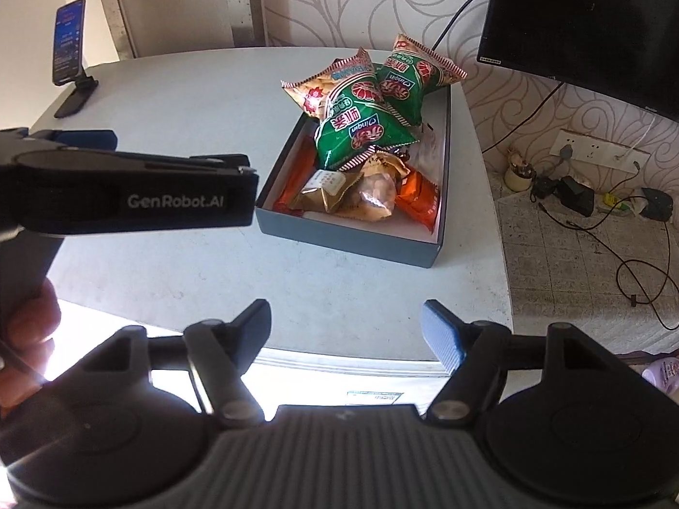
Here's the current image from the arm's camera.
- If a person has spotted the dark TV, is looking leftward in the picture the right advice for finding the brown packet at column 371, row 198?
- yes
- Which side of the brown packet at column 371, row 198, left or right as the camera sees it, would you poke so that it slides closer to the dark TV?
- left
- If the image is revealed gradually from the bottom up, which of the brown packet at column 371, row 198 or the dark TV appears first?
- the brown packet
